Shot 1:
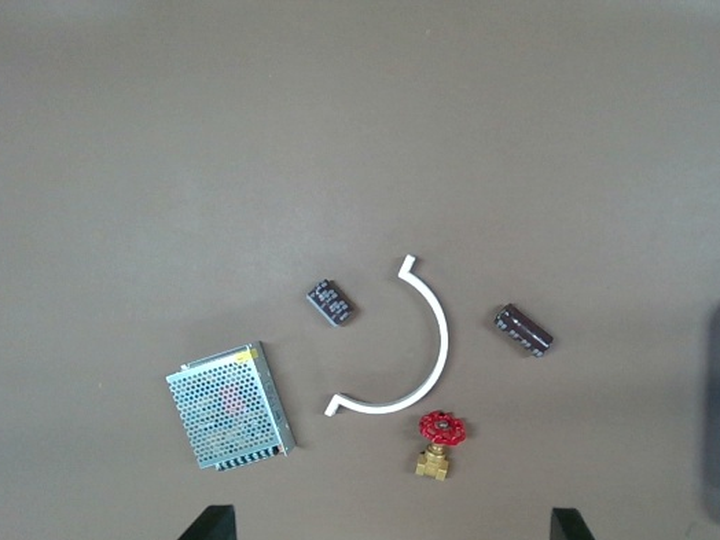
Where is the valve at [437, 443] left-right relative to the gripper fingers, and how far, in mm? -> right by 22
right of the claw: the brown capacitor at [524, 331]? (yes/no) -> yes
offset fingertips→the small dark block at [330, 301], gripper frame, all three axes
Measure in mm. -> left by 94; up by 62; forward by 420
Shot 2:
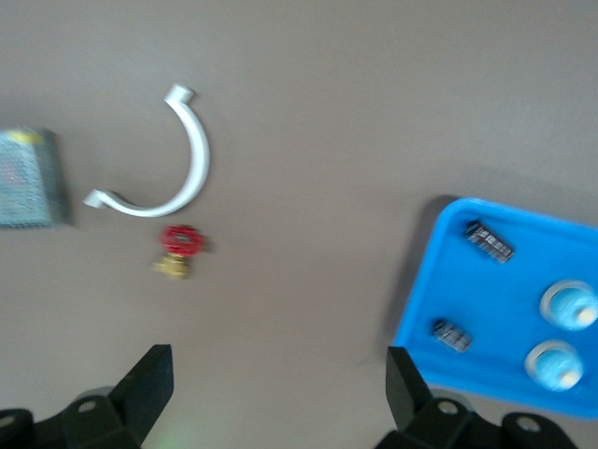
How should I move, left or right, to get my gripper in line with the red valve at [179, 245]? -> left
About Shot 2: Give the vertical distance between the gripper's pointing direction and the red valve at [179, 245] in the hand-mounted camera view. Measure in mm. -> up by 13
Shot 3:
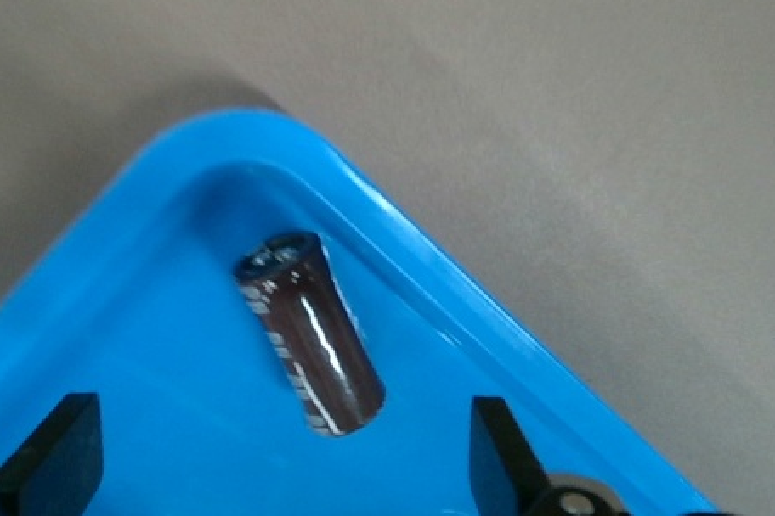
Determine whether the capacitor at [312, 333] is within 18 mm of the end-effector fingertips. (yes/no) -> no
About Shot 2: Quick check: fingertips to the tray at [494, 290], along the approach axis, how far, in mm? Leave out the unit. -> 337
